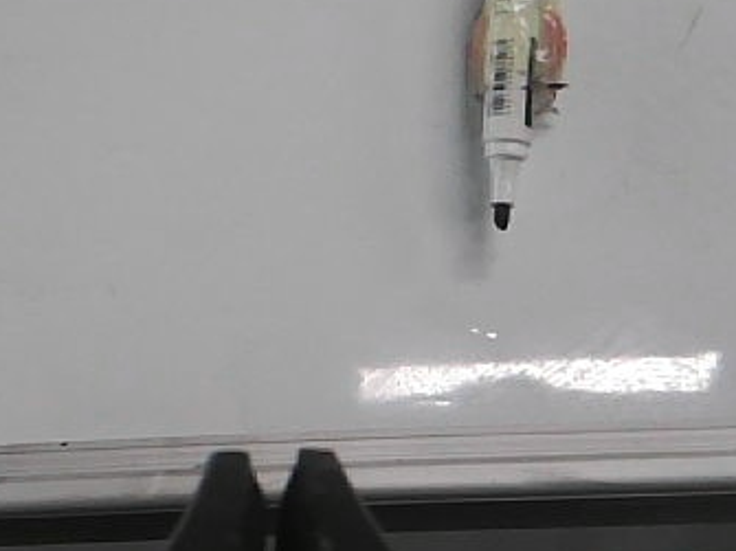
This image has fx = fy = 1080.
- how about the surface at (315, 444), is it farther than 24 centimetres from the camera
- Yes
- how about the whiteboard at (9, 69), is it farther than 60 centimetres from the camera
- No
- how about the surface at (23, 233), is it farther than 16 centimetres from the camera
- Yes
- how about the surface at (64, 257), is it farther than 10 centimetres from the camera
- Yes
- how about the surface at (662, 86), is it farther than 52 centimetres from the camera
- No
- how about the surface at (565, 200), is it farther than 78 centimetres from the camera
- No
